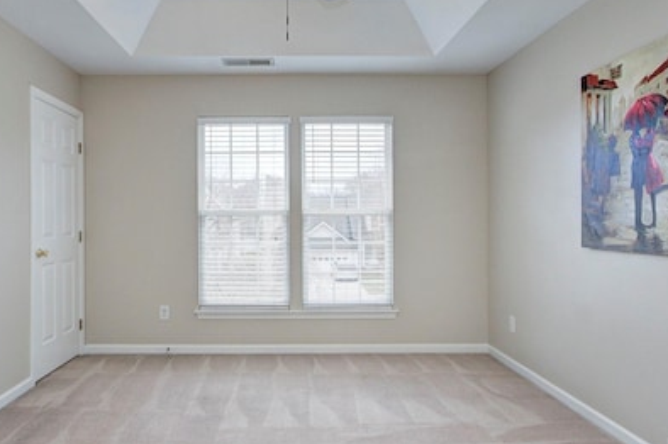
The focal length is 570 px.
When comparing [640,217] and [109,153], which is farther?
[109,153]

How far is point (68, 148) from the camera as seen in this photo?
4.54 metres

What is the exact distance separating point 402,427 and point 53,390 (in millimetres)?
2371

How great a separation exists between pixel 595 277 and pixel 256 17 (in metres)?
2.88

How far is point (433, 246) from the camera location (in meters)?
5.07

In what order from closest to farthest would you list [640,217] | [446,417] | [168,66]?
[640,217] → [446,417] → [168,66]

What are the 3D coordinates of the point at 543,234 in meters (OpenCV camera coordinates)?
(1.44, 0.08, 4.07)

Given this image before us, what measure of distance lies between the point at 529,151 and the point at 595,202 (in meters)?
0.98

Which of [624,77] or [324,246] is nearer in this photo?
[624,77]

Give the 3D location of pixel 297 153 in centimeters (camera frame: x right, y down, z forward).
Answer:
(-32, -60, 495)

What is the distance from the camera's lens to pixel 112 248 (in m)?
4.89

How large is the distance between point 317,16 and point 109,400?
121 inches

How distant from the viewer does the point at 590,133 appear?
3.37m

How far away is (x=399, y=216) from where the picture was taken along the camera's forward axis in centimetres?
503

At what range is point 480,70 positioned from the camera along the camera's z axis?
489 centimetres

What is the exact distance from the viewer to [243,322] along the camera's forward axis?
4.97 metres

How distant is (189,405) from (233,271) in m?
1.48

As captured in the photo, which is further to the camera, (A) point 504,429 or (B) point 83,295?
(B) point 83,295

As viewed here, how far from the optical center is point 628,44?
3.01 m

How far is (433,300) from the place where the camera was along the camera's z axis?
16.7 ft

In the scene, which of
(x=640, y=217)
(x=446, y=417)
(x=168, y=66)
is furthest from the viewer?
(x=168, y=66)

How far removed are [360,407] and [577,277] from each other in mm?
1557

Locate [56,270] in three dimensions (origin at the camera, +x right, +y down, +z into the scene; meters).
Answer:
(-2.15, 0.37, 4.37)
